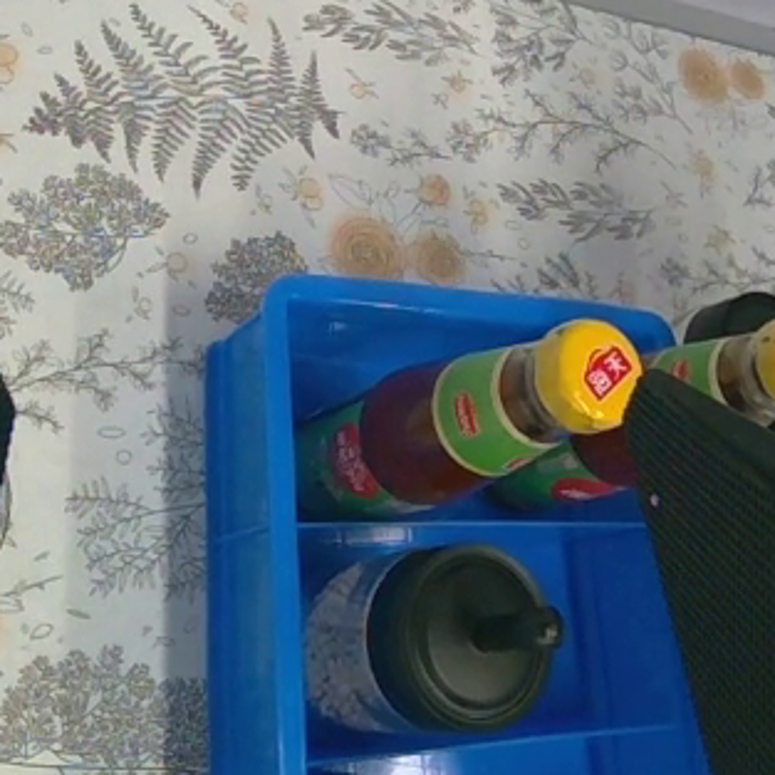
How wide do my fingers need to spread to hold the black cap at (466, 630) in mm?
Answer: 64 millimeters.
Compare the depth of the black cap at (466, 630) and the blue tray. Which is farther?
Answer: The blue tray.
